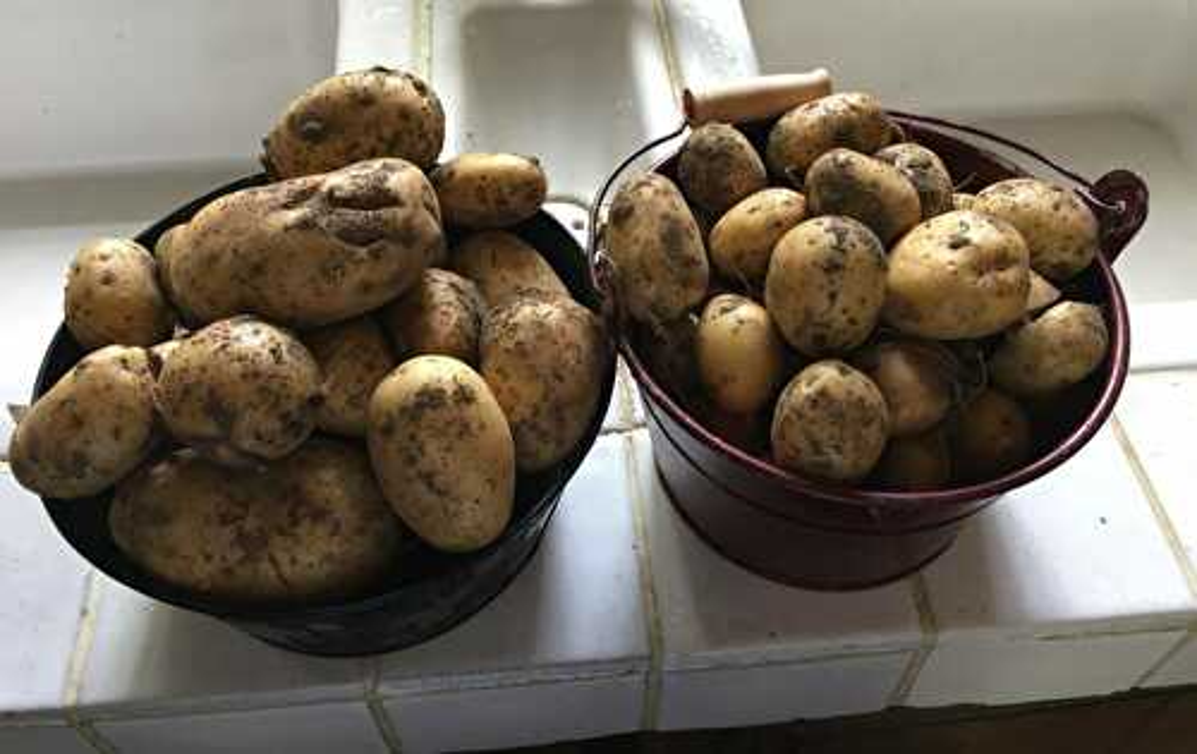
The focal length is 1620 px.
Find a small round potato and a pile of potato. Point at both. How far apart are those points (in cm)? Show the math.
Small round potato: at (444, 453), depth: about 56.1 cm
Pile of potato: at (321, 362), depth: about 58.8 cm
Gap in the image plane: about 5.7 cm
Depth gap = 58.8 - 56.1 = 2.7 cm
Straight-line distance = sqrt(gap in the image plane^2 + depth gap^2) = sqrt(5.7^2 + 2.7^2) = 6.3 cm
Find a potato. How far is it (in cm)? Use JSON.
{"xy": [259, 525], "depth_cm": 56.6}
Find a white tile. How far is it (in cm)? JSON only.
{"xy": [197, 661], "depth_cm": 65.2}
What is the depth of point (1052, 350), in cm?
60.2
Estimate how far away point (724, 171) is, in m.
0.639
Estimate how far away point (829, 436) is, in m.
0.564
